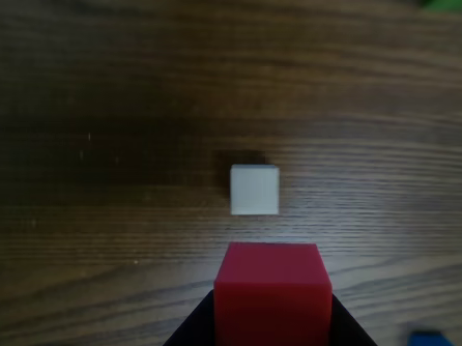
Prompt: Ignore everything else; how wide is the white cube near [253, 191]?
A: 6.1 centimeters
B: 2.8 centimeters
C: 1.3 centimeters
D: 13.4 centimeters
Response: B

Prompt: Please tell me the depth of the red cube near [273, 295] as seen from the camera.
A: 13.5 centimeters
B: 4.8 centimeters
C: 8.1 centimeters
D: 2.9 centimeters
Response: C

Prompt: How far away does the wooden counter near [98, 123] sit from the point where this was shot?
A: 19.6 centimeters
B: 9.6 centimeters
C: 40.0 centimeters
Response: A

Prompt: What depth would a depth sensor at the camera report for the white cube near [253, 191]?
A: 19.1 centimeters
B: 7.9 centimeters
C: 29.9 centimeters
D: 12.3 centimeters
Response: A

